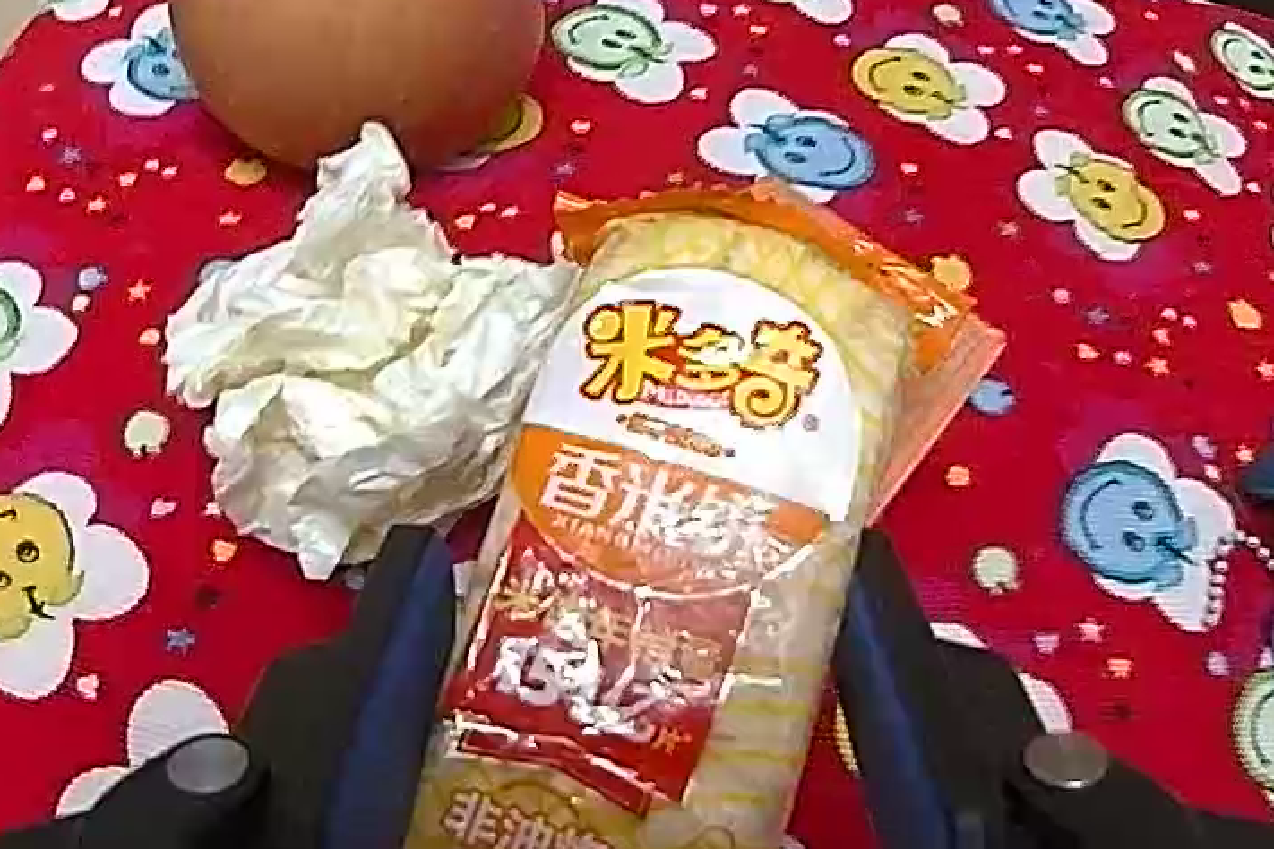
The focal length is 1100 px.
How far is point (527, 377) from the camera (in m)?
0.143
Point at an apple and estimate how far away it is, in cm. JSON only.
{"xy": [350, 2], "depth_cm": 18.6}
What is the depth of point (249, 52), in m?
0.189
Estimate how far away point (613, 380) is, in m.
0.111
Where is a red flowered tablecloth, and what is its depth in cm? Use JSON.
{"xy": [1113, 233], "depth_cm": 23.4}
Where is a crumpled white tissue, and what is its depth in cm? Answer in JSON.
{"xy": [359, 359], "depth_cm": 14.0}
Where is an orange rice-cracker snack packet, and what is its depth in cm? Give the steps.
Pixel: (665, 608)
Endpoints: (470, 575), (830, 672)
Apparent size = √((830 - 470)² + (672 - 575)²) = 373 px
Physical size ≈ 3.7 cm
Distance from the camera = focal length × physical size / apparent size = 1100 × 3.7 / 373 = 10.9 cm
